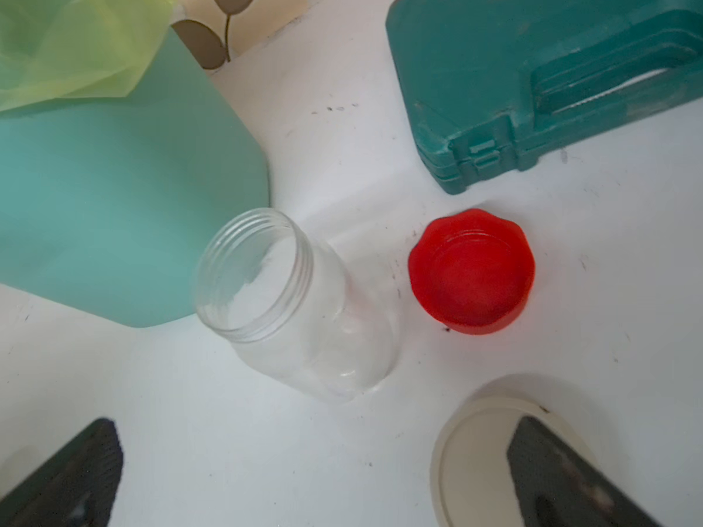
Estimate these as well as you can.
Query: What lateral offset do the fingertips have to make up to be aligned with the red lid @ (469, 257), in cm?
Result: Probably 10.7 centimetres right.
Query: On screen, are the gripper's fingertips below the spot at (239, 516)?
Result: No.
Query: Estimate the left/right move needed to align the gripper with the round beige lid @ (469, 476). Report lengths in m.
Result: It comes to 0.081 metres right.
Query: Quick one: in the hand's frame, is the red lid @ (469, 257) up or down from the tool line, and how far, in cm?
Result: It's 5.4 centimetres down in the gripper's frame.
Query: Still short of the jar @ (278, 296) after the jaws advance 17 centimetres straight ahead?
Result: no
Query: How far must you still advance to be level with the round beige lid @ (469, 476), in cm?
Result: Around 6.3 centimetres to go.
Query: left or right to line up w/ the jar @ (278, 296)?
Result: The jar @ (278, 296)? left.
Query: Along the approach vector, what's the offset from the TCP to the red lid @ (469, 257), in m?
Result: 0.165 metres ahead.
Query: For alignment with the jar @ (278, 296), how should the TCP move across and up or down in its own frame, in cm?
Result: The gripper should go 1.6 centimetres left and 2.9 centimetres down.
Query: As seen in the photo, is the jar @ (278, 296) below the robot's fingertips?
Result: No.
